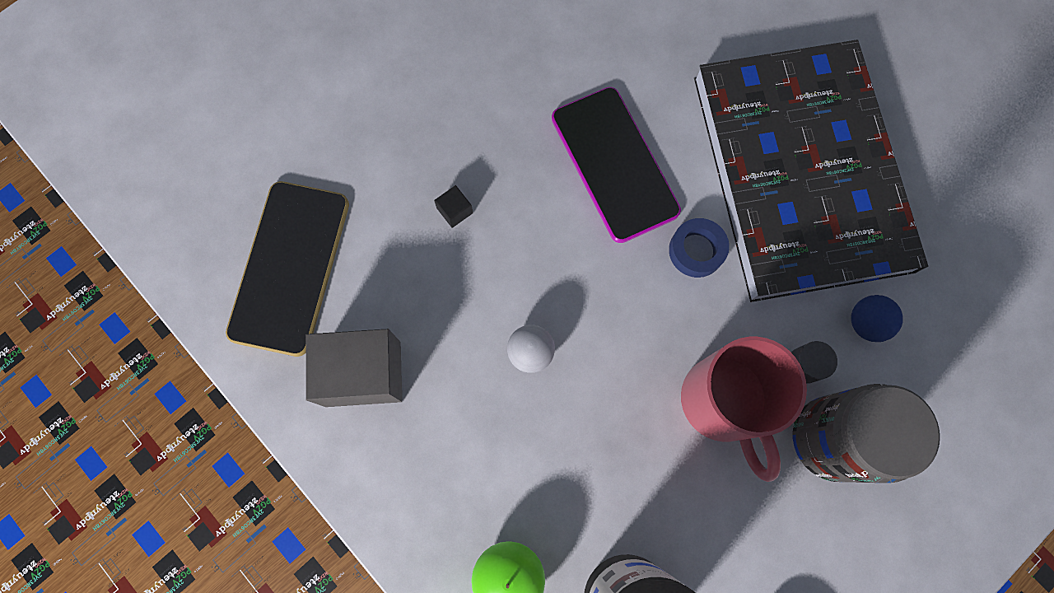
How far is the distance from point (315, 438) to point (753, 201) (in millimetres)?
456

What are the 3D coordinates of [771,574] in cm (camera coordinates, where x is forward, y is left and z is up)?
(65.5, -21.2, -24.0)

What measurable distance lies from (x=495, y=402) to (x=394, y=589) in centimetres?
18.1

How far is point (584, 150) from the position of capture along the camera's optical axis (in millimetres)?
736

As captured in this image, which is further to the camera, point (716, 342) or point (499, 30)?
point (499, 30)

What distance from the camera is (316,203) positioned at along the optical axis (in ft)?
2.37

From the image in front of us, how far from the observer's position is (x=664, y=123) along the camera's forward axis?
2.467ft

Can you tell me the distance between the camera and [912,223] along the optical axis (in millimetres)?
703

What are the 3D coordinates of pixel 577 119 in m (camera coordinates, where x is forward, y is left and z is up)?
(0.744, -0.050, 0.174)

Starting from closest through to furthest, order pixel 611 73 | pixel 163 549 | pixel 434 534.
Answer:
pixel 434 534
pixel 611 73
pixel 163 549

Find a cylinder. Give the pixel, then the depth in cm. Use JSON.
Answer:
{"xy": [816, 361], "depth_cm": 66.5}

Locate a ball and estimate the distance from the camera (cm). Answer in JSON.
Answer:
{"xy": [530, 348], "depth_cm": 65.6}

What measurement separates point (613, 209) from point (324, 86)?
31.5 cm

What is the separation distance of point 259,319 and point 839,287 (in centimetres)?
54.1

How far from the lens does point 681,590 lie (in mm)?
472

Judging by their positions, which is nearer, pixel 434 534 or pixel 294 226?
pixel 434 534

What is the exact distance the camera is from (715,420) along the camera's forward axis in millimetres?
605

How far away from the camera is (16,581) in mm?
1290

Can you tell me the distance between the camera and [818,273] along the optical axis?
69.1 centimetres
